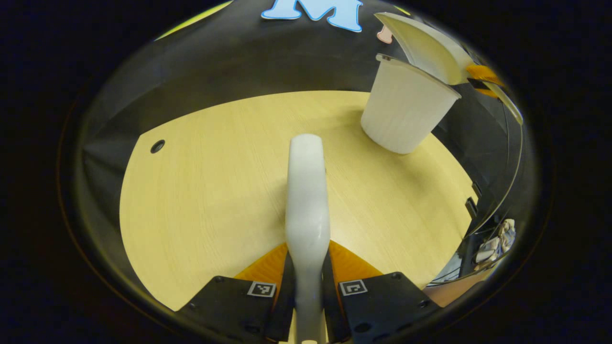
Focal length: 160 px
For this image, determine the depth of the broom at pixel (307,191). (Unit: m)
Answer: The depth is 0.124 metres.
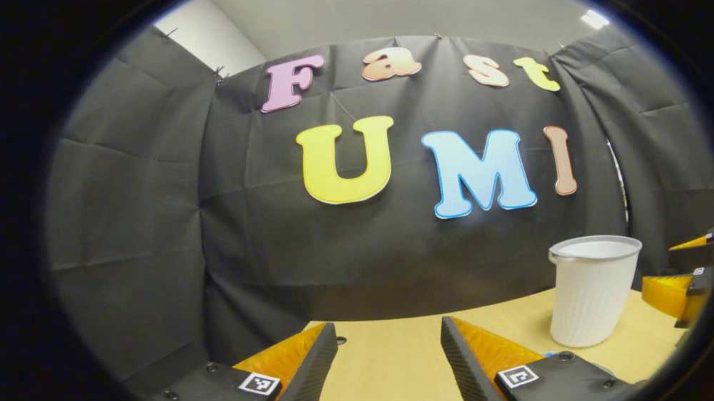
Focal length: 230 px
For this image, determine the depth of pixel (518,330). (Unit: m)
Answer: The depth is 0.395 metres.
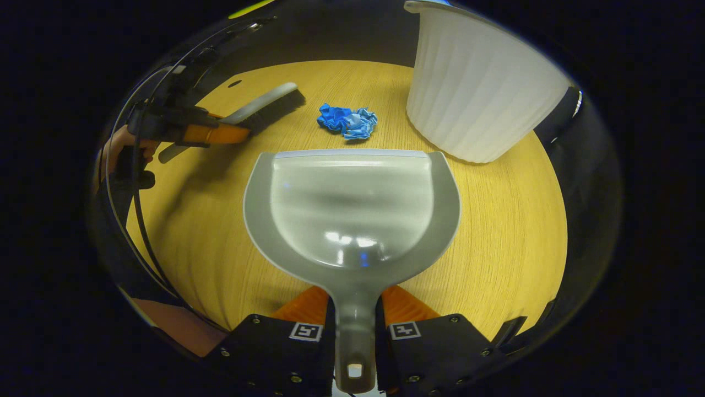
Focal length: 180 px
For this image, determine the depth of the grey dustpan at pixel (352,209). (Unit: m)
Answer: The depth is 0.164 metres.
